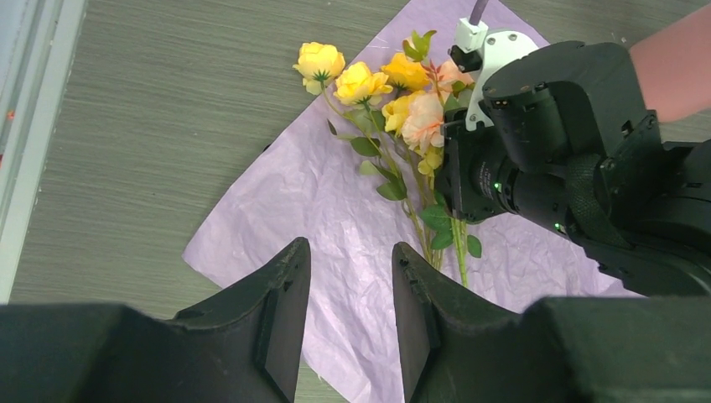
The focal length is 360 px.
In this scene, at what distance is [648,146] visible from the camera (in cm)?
19.3

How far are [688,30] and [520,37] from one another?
1.025ft

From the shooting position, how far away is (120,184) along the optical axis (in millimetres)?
392

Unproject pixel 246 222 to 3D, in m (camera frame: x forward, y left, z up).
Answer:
(0.396, 0.119, -0.020)

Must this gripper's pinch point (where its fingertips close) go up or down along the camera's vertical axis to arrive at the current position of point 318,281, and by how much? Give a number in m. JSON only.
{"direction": "down", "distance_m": 0.068}

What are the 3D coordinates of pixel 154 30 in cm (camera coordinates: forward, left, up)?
(42.1, 23.6, 20.3)

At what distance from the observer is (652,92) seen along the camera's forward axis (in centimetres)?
47.4

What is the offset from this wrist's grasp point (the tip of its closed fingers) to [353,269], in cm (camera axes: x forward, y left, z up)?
(26.4, 0.0, -5.6)

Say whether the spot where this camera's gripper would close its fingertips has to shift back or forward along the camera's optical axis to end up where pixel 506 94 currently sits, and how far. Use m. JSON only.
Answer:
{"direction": "forward", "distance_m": 0.046}

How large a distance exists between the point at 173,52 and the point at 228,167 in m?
0.152

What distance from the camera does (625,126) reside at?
0.186 m

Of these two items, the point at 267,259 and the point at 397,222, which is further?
the point at 397,222

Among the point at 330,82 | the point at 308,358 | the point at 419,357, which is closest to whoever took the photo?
the point at 419,357

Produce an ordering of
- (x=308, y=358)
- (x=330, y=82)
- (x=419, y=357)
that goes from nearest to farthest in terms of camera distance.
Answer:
(x=419, y=357)
(x=308, y=358)
(x=330, y=82)

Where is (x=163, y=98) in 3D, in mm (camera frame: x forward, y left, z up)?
(412, 220, 120)

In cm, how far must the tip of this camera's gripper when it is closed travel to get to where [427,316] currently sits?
7.7

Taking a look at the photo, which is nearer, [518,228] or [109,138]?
[109,138]

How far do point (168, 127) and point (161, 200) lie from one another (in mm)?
84

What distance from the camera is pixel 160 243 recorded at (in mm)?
391

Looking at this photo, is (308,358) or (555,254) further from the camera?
(555,254)

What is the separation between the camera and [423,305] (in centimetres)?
8.0

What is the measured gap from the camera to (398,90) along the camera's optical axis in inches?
17.86

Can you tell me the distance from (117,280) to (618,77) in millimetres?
455

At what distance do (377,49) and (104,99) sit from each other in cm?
32.7

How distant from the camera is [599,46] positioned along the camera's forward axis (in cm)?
17.8

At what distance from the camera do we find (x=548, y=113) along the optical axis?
189 mm
